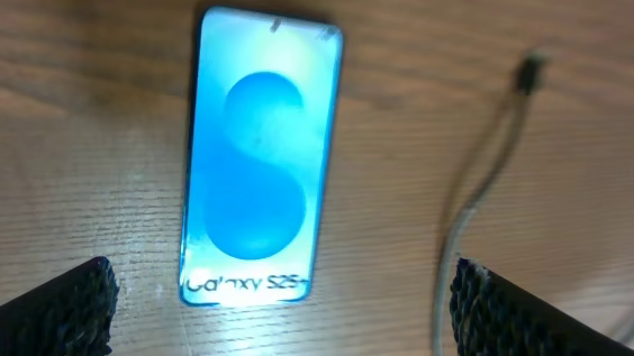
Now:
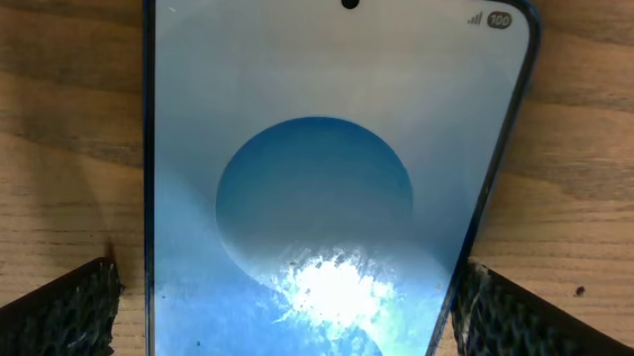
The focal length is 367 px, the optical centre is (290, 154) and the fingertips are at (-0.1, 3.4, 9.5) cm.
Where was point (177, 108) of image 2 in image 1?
[209, 68]
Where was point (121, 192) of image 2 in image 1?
[179, 112]
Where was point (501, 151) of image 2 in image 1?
[336, 88]
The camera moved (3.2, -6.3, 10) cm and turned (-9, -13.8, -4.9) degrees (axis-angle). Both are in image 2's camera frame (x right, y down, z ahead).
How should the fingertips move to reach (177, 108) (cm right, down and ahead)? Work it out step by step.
Same point in image 1: (209, 68)
Lens distortion: small
With the camera's turn undone = (209, 68) rotated by (9, 13.8, 4.9) degrees = (307, 4)
Disparity in x = 307 - 177 = 130 px
Pixels from centre = 307 - 290 = 17 px
Depth = (focal length × move right - pixels from centre × move ahead) / disparity = (367 × 3.2 - 17 × 10) / 130 = (1174.4 - 170) / 130 = 1004.4 / 130 = 7.7 cm
Right of the camera = (x - centre x) × depth / focal length = (177 - 290) × 7.7 / 367 = -2.4 cm
Down from the camera = (y - centre y) × depth / focal length = (108 - 154) × 7.7 / 367 = -1.0 cm
Offset = (right, down, depth) - fingertips = (-2.4, -1.0, 7.7) - (-0.1, 3.4, 9.5) = (-2.3, -4.4, -1.8) cm
Between the fingers? no
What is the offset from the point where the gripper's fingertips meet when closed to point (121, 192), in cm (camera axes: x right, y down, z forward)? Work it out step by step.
Same point in image 1: (179, 112)
Lens distortion: small
With the camera's turn undone = (179, 112) rotated by (9, 13.8, 4.9) degrees = (275, 49)
Disparity in x = 275 - 121 = 154 px
Pixels from centre = 275 - 290 = -15 px
Depth = (focal length × move right - pixels from centre × move ahead) / disparity = (367 × 3.2 - (-15) × 10) / 154 = (1174.4 - (-150)) / 154 = 1324.4 / 154 = 8.6 cm
Right of the camera = (x - centre x) × depth / focal length = (121 - 290) × 8.6 / 367 = -4.0 cm
Down from the camera = (y - centre y) × depth / focal length = (192 - 154) × 8.6 / 367 = 0.9 cm
Offset = (right, down, depth) - fingertips = (-4.0, 0.9, 8.6) - (-0.1, 3.4, 9.5) = (-3.9, -2.5, -0.9) cm
Between the fingers? no
